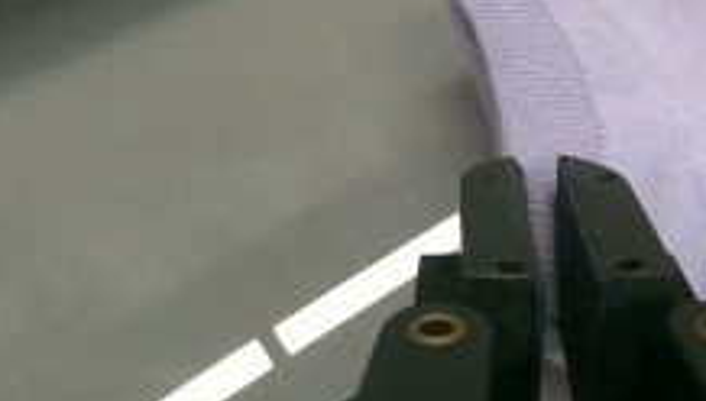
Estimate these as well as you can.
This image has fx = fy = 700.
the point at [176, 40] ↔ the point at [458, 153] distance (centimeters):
6
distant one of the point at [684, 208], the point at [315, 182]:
point at [315, 182]
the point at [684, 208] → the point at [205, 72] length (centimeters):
9
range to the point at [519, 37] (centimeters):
12
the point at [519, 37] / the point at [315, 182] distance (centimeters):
5
